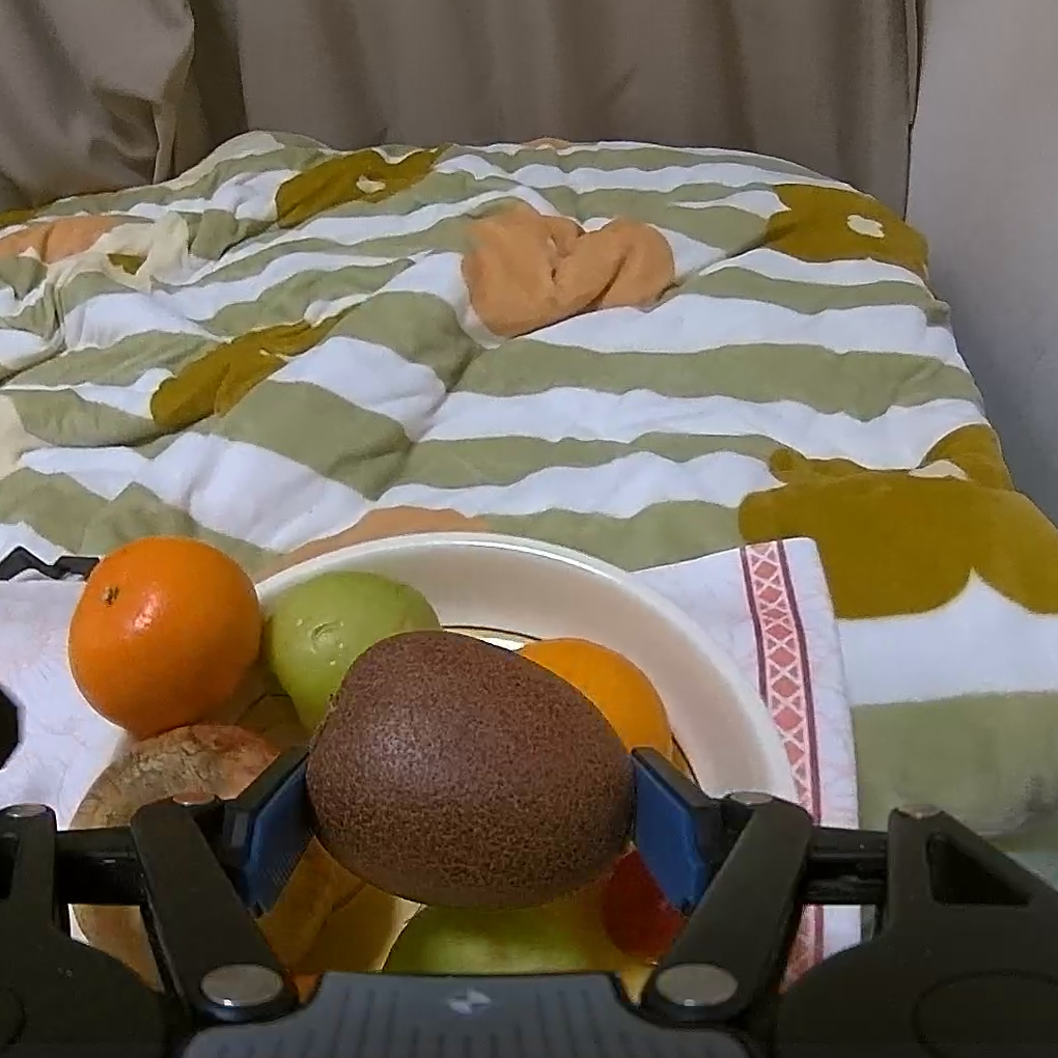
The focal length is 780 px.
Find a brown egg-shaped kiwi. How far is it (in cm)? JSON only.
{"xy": [464, 775], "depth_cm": 11.6}
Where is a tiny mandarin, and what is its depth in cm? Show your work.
Position in the image: (602, 672)
Endpoints: (554, 639), (671, 743)
Apparent size = √((671 - 554)² + (743 - 639)²) = 157 px
Physical size ≈ 4.1 cm
Distance = focal length × physical size / apparent size = 780 × 4.1 / 157 = 20.4 cm
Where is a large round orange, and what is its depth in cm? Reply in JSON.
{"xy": [164, 630], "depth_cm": 19.1}
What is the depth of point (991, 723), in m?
0.32
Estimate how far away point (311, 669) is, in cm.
21.0
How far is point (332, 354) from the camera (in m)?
0.64
